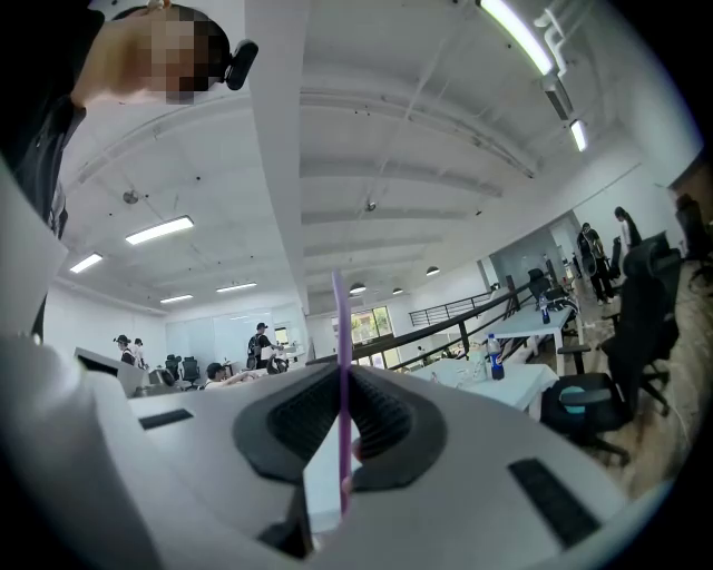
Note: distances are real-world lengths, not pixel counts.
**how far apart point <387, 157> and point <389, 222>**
Approximately 2.09 m.

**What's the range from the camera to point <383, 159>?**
Approximately 2.33 m.

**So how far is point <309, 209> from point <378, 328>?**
Approximately 6.12 m.

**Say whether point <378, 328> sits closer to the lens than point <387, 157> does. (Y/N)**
N.

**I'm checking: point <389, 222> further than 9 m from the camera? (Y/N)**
N.

